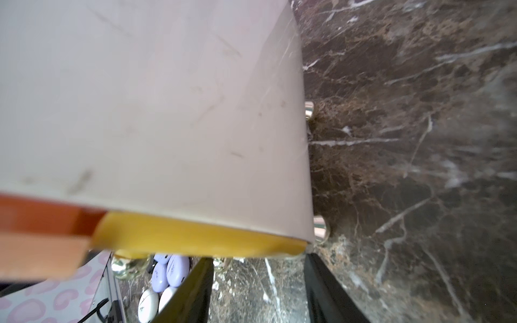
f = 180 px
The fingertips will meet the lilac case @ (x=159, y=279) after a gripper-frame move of 7.0 inches left, 9.2 inches down and 5.5 inches forward.
